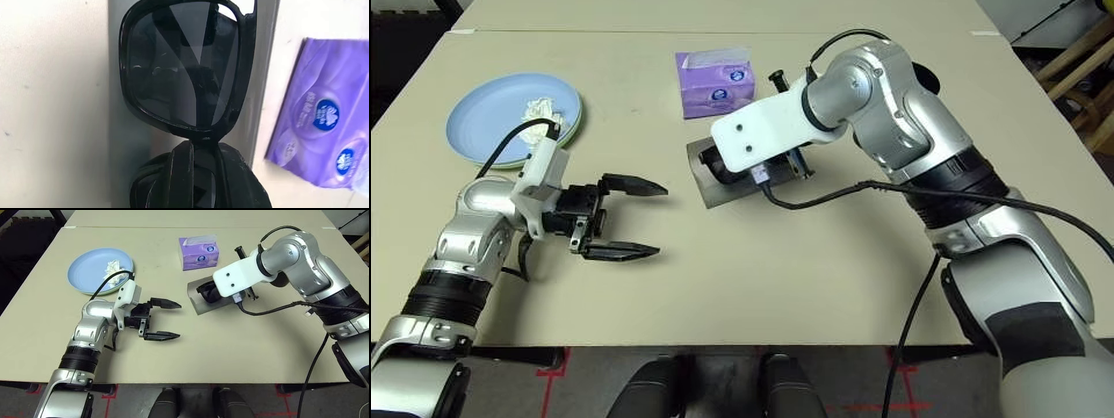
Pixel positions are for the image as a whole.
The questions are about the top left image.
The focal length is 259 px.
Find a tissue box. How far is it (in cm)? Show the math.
Pixel: (327, 125)
Opposite edges: (308, 181), (355, 41)
Apparent size = √((355 - 308)² + (181 - 41)²) = 148 px
Physical size ≈ 11.4 cm
Distance from the camera = focal length · physical size / apparent size = 259 · 11.4 / 148 = 19.9 cm
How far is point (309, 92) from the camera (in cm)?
21.9
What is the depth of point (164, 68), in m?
0.11
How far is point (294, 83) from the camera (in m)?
0.23
